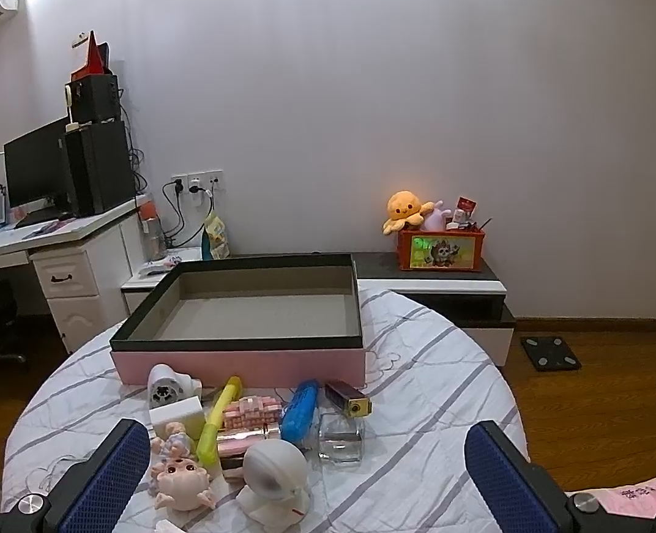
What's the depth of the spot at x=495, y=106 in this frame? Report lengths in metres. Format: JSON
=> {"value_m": 1.35}
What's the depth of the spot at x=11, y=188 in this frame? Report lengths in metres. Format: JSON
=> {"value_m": 1.40}
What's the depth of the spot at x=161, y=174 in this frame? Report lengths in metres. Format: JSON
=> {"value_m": 1.54}
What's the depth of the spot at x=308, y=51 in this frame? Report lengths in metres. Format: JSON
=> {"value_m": 1.33}
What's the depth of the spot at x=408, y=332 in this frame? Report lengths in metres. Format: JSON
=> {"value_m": 0.45}
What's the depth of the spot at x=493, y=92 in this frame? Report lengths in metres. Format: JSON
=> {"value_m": 1.33}
